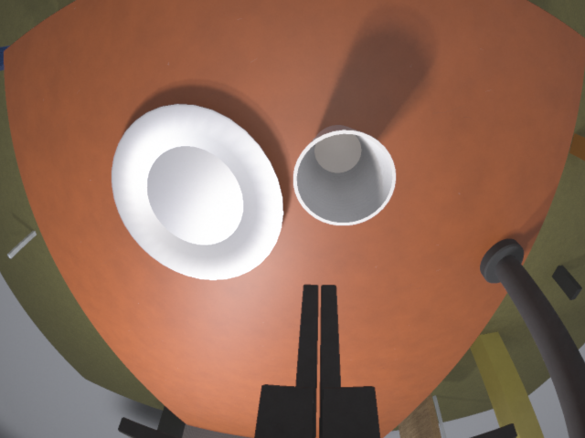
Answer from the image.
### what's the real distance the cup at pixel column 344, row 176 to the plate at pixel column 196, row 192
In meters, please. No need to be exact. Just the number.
0.20

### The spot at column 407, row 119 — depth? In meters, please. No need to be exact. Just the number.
0.28

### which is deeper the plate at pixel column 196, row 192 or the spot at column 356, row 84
plate at pixel column 196, row 192

